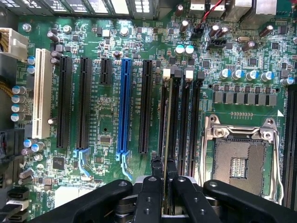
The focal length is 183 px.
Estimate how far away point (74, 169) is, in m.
0.187
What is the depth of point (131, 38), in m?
0.183
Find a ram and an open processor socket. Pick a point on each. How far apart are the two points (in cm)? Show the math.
Ram: pixel (167, 121), depth ≈ 17.7 cm
Open processor socket: pixel (241, 160), depth ≈ 18.0 cm
Difference in the image plane ≈ 8.4 cm
Depth difference = 18.0 − 17.7 = 0.3 cm
Straight-line distance = √(difference in the image plane² + depth difference²) = √(8.4² + 0.3²) = 8.4 cm
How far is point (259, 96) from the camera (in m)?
0.174
